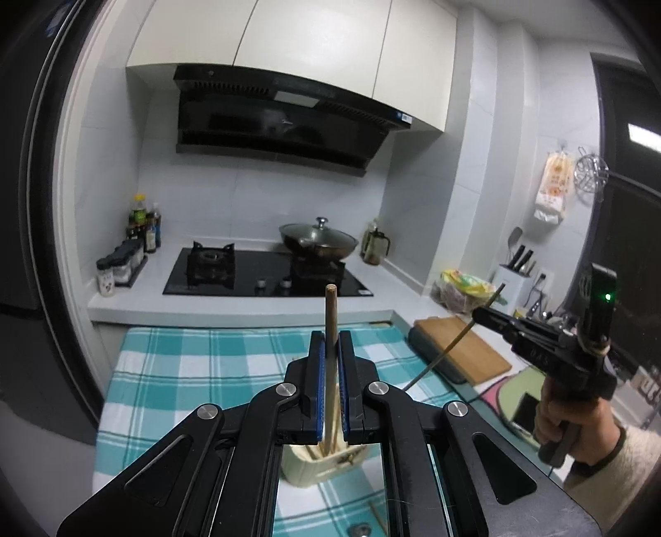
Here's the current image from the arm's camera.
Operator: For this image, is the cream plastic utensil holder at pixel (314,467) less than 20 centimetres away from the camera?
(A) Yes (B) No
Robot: B
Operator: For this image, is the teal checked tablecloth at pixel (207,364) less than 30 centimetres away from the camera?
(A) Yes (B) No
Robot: B
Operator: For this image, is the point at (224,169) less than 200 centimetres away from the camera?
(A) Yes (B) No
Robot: A
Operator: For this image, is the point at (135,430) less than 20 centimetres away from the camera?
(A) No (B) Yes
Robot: A
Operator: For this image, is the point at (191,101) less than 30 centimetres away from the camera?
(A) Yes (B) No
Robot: B
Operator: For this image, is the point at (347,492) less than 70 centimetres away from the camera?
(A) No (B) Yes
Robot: B
